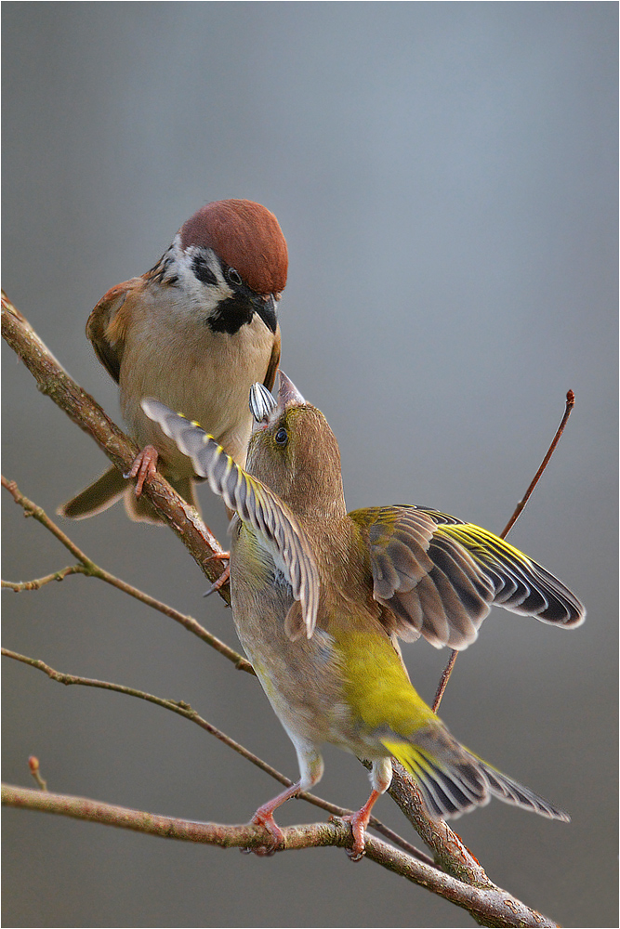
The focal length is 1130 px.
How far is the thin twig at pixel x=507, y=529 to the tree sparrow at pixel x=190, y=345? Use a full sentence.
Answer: The direct distance between the thin twig at pixel x=507, y=529 and the tree sparrow at pixel x=190, y=345 works out to 4.4 inches.
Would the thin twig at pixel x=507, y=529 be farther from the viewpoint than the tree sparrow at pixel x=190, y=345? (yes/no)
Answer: no
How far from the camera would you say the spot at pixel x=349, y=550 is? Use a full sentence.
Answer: Judging by eye, the spot at pixel x=349, y=550 is 8.9 inches from the camera.
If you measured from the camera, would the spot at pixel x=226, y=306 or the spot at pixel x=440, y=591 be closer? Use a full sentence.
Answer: From the camera's viewpoint, the closer of the spot at pixel x=226, y=306 and the spot at pixel x=440, y=591 is the spot at pixel x=440, y=591.
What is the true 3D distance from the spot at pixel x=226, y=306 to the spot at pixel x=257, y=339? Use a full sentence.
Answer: Measured point to point, the spot at pixel x=226, y=306 and the spot at pixel x=257, y=339 are 0.8 inches apart.
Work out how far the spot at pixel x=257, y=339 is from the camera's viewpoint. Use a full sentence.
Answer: Relative to the camera, the spot at pixel x=257, y=339 sits at a depth of 12.6 inches.
